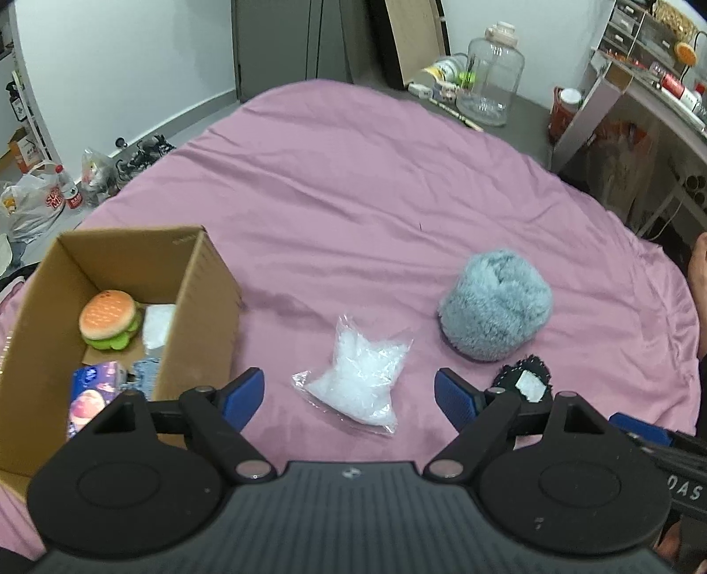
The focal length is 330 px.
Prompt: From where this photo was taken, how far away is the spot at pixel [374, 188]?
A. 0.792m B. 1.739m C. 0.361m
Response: C

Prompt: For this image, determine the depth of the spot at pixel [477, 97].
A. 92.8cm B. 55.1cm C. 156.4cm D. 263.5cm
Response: B

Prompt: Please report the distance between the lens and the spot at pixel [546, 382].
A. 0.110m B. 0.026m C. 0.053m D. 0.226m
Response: D

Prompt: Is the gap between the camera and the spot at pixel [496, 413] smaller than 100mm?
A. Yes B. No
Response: A

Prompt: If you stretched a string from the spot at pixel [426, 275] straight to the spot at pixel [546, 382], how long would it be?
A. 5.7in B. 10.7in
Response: A

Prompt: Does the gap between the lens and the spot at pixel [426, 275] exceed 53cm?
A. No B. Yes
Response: A

